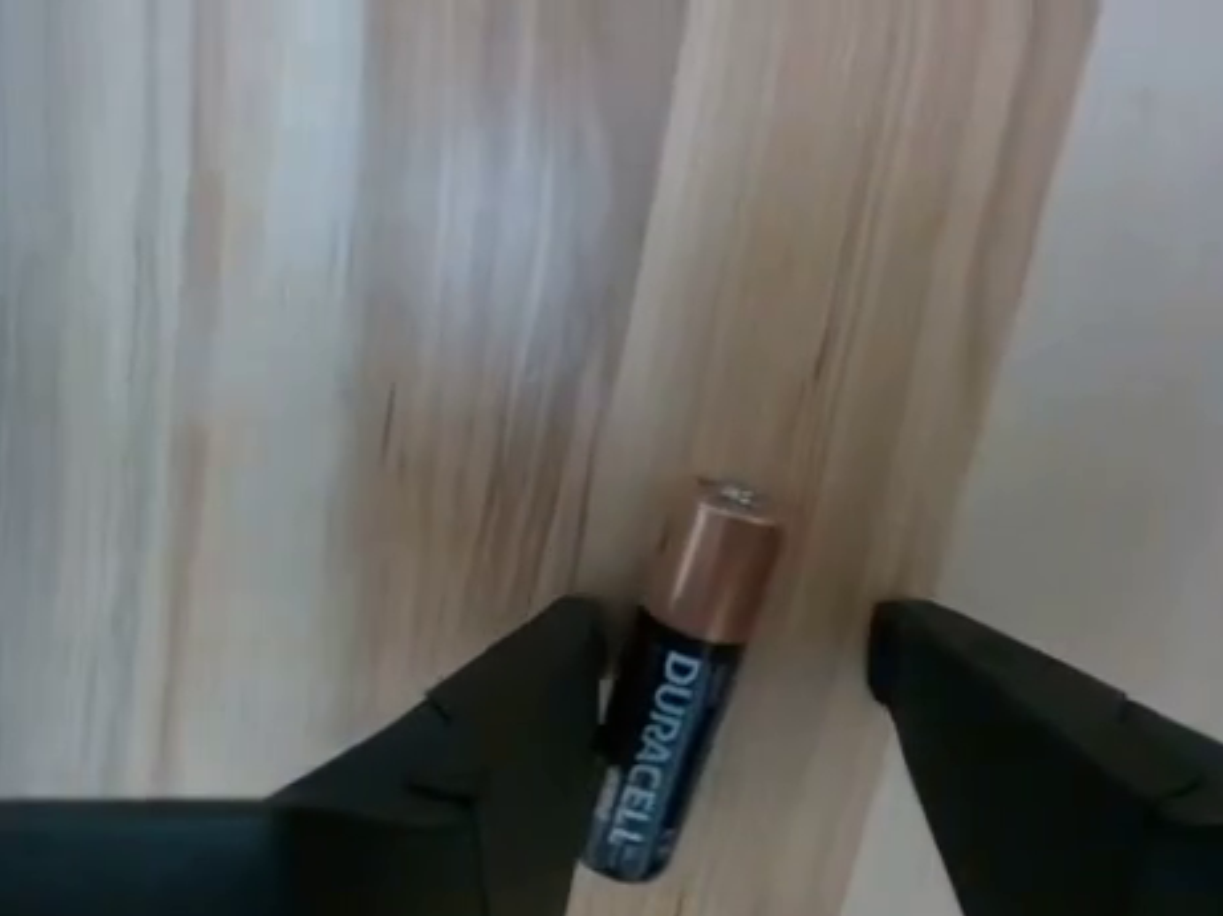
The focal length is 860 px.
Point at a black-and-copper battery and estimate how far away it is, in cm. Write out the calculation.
Location: (672, 715)
Endpoints: (604, 877), (741, 486)
Apparent size = sqrt((741 - 604)^2 + (877 - 486)^2) = 414 px
Physical size ≈ 4.5 cm
Distance from the camera = focal length * physical size / apparent size = 860 * 4.5 / 414 = 9.3 cm
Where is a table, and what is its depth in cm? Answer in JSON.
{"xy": [205, 399], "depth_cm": 9.0}
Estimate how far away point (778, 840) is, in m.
0.101
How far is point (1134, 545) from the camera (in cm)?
9.0
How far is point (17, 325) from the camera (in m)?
0.087
